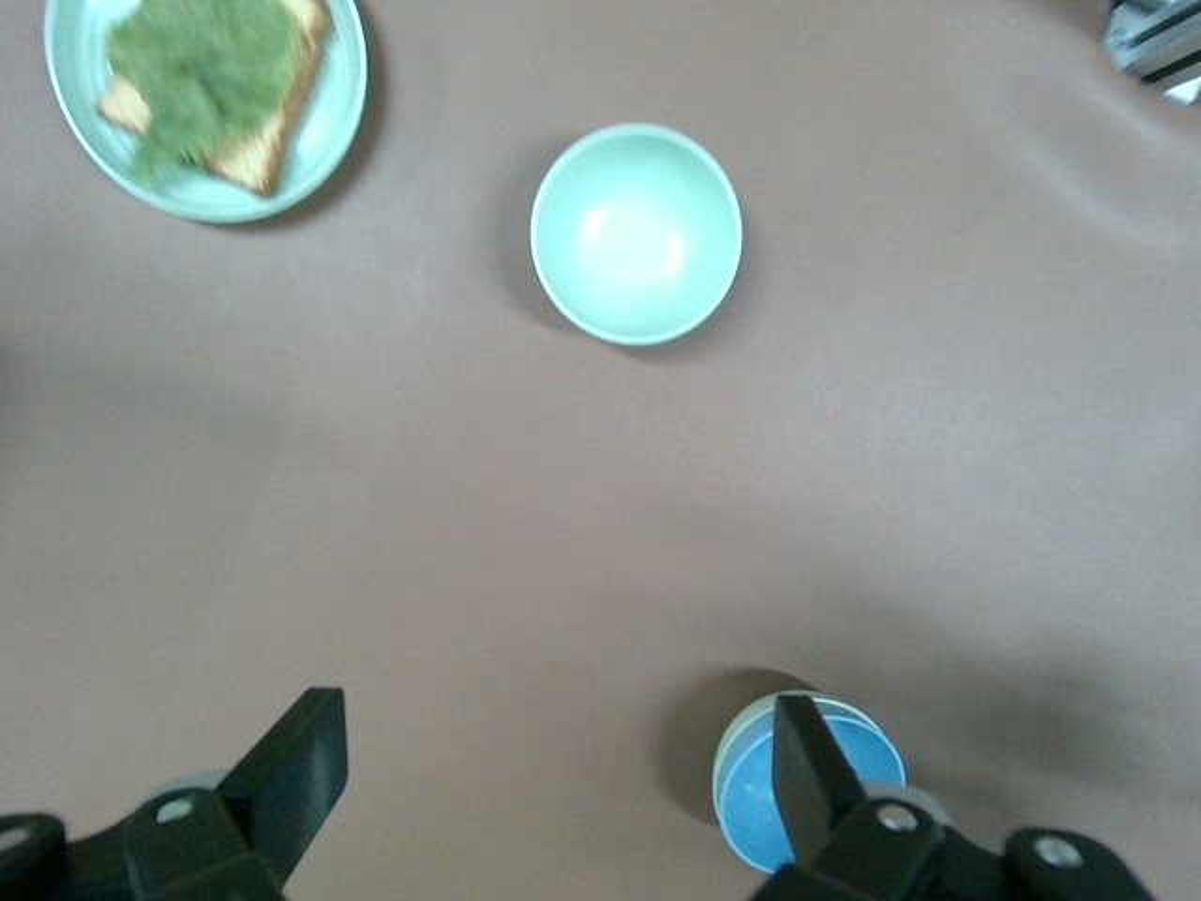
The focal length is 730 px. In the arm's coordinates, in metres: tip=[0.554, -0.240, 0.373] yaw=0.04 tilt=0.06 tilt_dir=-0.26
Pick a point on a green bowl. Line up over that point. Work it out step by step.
Green bowl: at (736, 738)
Spot straight below the gripper: (563, 489)
Gap right in the picture ≈ 0.118 m
Gap up in the picture ≈ -0.174 m
Picture right, in the arm's axes = (cos(yaw), sin(yaw)) = (cos(0.04), sin(0.04)) = (0.999, 0.040)
Picture up, in the arm's axes = (-sin(yaw), cos(yaw)) = (-0.040, 0.999)
Move = gap right * picture right + gap up * picture up = 0.118 * (0.999, 0.040) + (-0.174) * (-0.040, 0.999) = (0.125, -0.169) m
Goal = tip + move = (0.554, -0.240) + (0.125, -0.169) = (0.679, -0.409) m
Distance to move = sqrt(0.125^2 + (-0.169)^2) = 0.210 m
Already lined up (within 0.02 m)? 0.210 >= 0.02, so no
